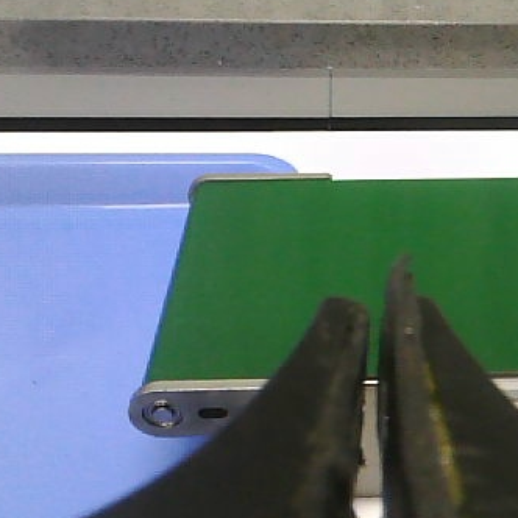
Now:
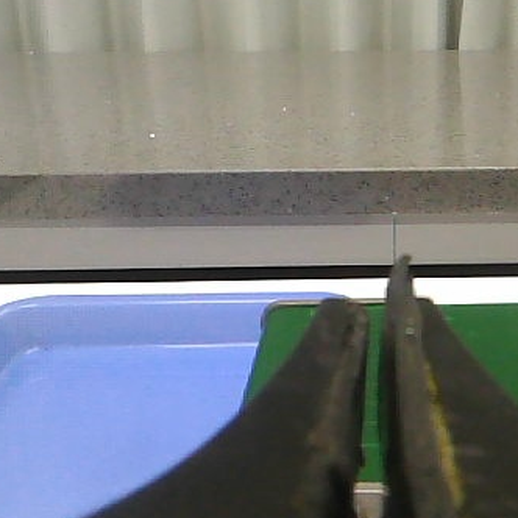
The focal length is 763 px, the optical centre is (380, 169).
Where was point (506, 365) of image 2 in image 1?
[432, 248]
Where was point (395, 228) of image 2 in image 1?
[331, 82]
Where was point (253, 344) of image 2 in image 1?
[183, 206]
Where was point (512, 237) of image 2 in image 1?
[449, 92]
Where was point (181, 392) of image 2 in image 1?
[111, 257]
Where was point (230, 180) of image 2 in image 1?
[153, 29]
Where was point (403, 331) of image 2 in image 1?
on the gripper
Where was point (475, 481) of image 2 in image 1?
on the gripper
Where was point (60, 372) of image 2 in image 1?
out of view
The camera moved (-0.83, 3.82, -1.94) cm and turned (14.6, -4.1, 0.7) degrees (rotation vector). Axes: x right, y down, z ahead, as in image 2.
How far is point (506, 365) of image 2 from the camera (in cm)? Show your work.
Same point in image 1: (432, 248)
Lens distortion: small
With the camera's turn undone = (432, 248) rotated by (-14.6, 4.1, -0.7) degrees = (495, 455)
Disparity in y = 455 - 365 = 90 px
Pixels from centre = 455 - 169 = 286 px
Depth = (focal length * move down - pixels from centre * move ahead) / disparity = (763 * 3.82 - 286 * (-1.94)) / 90 = (2914.66 - (-554.84)) / 90 = 3469.5 / 90 = 38.5 cm
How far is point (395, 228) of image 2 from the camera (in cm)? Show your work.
Same point in image 1: (331, 82)
Lens distortion: small
With the camera's turn undone = (331, 82) rotated by (-14.6, 4.1, -0.7) degrees = (386, 278)
Disparity in y = 278 - 228 = 50 px
Pixels from centre = 278 - 169 = 109 px
Depth = (focal length * move down - pixels from centre * move ahead) / disparity = (763 * 3.82 - 109 * (-1.94)) / 50 = (2914.66 - (-211.46)) / 50 = 3126.12 / 50 = 62.5 cm
